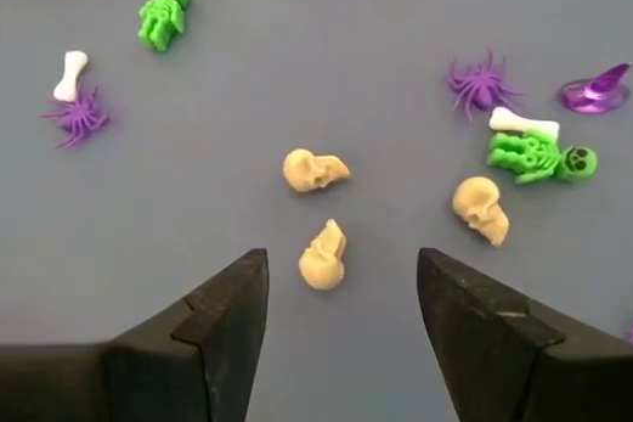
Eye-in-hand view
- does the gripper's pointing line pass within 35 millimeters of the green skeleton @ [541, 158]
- No
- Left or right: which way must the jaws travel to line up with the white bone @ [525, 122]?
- Right
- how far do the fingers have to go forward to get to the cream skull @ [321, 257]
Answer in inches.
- 1.1 inches
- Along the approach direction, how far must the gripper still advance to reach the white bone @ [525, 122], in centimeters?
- 5.5 centimeters
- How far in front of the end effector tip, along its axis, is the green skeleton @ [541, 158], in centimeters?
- 4.2 centimeters
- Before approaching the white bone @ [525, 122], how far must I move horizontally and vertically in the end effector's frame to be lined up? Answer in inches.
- Right 2.8 inches, then up 1.2 inches
